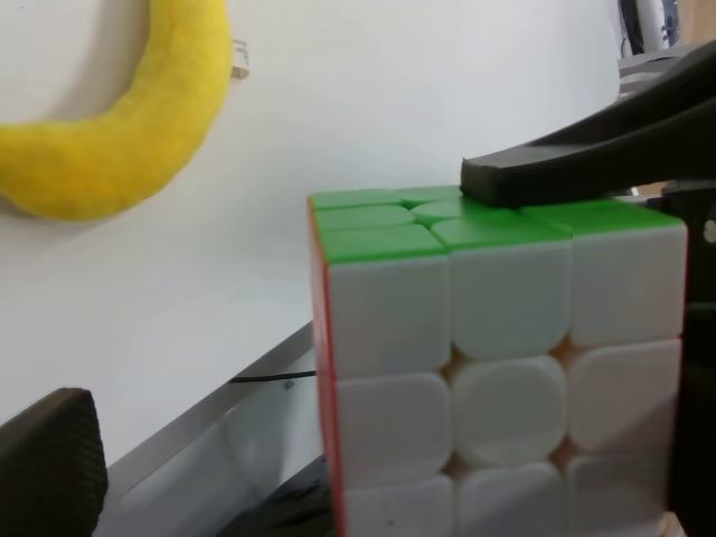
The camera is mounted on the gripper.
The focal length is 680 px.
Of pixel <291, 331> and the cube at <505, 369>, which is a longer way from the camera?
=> Pixel <291, 331>
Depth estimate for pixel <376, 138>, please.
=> Approximately 52.0cm
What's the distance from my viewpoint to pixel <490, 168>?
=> Approximately 13.5cm
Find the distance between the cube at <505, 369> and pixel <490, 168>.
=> Approximately 4.4cm
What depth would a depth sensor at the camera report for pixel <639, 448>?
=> Approximately 11.8cm
